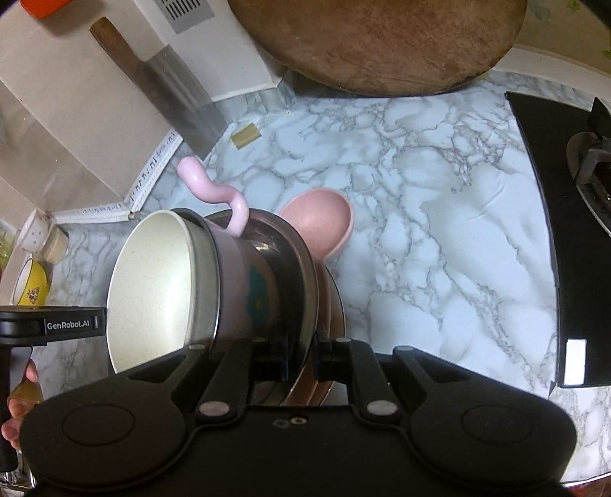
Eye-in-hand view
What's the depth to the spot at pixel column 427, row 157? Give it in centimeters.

28.9 cm

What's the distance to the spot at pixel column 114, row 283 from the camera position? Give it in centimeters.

16.3 cm

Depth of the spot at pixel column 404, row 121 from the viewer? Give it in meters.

0.328 m

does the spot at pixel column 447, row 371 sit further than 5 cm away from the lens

Yes

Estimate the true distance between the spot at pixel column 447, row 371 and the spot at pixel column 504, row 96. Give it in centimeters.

44.8 cm

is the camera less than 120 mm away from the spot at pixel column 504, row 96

No

